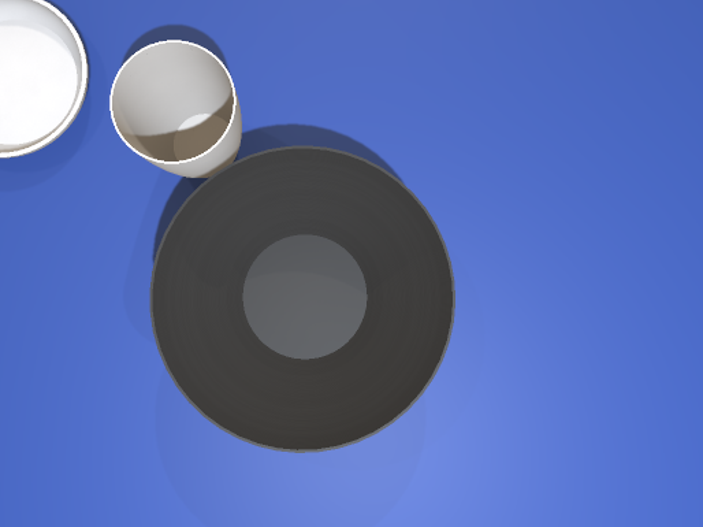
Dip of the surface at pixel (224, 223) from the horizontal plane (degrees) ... 58°
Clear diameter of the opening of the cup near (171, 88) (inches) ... 2.4 in
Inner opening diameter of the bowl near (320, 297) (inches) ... 6.4 in
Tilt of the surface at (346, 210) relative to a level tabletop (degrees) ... 57°
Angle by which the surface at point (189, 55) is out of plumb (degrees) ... 2°
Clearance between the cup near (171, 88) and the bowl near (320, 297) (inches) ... 0.2 in
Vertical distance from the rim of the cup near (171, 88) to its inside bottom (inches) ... 3.7 in
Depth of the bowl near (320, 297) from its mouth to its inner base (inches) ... 2.7 in
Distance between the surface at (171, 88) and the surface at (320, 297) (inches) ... 6.2 in
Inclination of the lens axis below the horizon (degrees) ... 86°
